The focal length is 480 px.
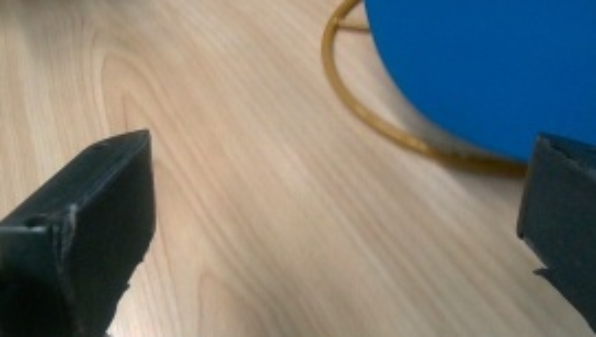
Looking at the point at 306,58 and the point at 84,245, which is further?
the point at 306,58

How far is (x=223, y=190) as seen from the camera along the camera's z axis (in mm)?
188

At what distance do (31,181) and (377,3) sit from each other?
0.156m

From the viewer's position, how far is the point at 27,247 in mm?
63

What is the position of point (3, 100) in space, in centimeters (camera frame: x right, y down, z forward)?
(-14.8, -3.4, 23.4)

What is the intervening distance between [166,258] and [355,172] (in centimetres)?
7.8

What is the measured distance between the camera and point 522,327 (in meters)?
0.148

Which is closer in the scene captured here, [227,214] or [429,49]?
[429,49]

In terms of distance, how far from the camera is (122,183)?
8.0 cm

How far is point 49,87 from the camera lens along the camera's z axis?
238mm

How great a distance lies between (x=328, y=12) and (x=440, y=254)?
0.513ft

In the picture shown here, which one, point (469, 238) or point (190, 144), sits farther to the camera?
point (190, 144)

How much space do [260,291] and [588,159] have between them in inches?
4.26

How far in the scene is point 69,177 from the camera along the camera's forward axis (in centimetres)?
7.5

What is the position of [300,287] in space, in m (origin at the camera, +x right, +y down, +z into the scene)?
(0.001, 0.039, 0.160)

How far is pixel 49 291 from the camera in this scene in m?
0.065

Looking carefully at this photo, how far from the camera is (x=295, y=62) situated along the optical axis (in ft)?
0.775
